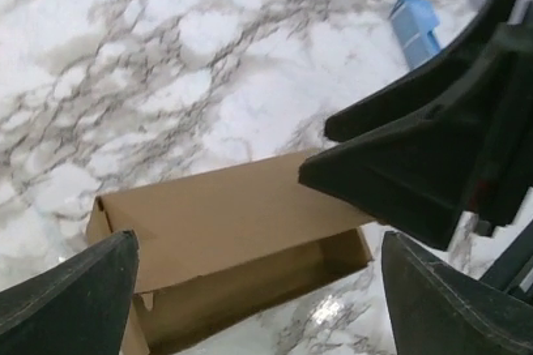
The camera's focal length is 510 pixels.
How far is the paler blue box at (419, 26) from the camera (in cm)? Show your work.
Actual size ~ 4.8 cm
Edges: (397, 36), (438, 19)
Size in pixels = sqrt((438 - 397)**2 + (36 - 19)**2) = 44 px
Depth = focal length * actual size / size in pixels = 510 * 4.8 / 44 = 55.6 cm
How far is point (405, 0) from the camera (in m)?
0.564
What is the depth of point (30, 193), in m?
0.341
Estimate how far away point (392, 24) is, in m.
0.580
